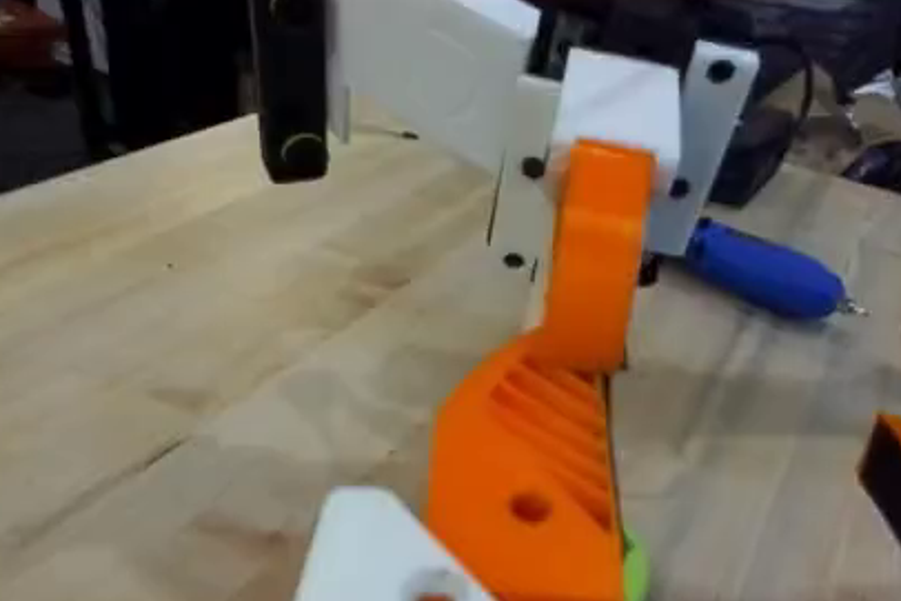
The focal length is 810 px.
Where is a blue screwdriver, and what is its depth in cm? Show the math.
Pixel: (766, 273)
Edges: (765, 307), (790, 250)
Apparent size = √((790 - 765)² + (307 - 250)²) = 62 px
Real size ≈ 4.5 cm
Depth = focal length × real size / apparent size = 810 × 4.5 / 62 = 58.8 cm
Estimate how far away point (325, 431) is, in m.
0.437
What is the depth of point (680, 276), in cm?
64.5
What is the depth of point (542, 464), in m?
0.162
